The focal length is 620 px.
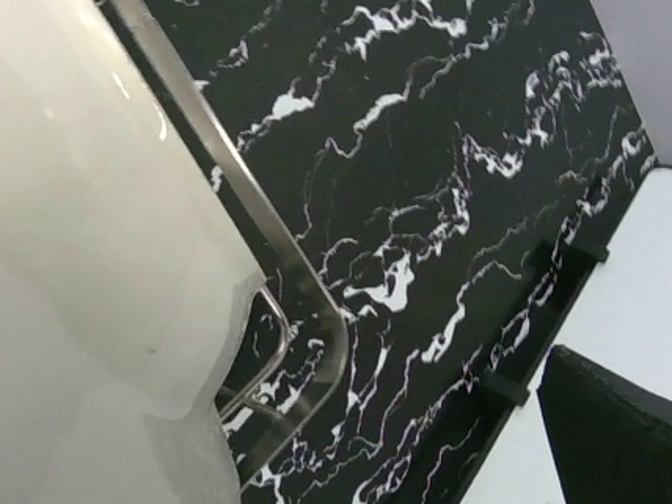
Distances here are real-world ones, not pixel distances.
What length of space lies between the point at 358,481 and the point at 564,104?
13.81 inches

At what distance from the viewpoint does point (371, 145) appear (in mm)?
380

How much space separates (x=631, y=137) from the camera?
576mm

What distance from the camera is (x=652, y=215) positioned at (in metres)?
0.502

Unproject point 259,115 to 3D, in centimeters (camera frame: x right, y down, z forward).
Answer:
(-4.1, -7.3, 33.5)

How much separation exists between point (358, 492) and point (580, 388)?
0.264 meters

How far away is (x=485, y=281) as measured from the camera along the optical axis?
1.422ft

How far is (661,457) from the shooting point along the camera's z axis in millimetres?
83

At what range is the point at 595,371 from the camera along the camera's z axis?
0.381 feet

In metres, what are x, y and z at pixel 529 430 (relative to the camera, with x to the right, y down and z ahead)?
(0.126, 0.116, 0.388)

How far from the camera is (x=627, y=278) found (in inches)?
18.24

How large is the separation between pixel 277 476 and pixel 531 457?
16.4 centimetres

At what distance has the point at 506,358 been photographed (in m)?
0.440

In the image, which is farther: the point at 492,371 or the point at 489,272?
the point at 489,272

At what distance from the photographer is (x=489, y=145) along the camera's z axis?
0.448m

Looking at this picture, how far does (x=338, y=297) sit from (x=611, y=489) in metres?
0.259

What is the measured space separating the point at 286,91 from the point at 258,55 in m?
0.024

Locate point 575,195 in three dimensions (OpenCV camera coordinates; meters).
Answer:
(0.202, -0.048, 0.511)

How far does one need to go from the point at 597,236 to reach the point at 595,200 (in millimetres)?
42

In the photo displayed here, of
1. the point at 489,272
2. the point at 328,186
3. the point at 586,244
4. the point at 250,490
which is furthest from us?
the point at 586,244

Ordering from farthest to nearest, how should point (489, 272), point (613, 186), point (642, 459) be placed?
point (613, 186)
point (489, 272)
point (642, 459)

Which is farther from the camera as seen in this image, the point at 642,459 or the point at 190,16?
the point at 190,16
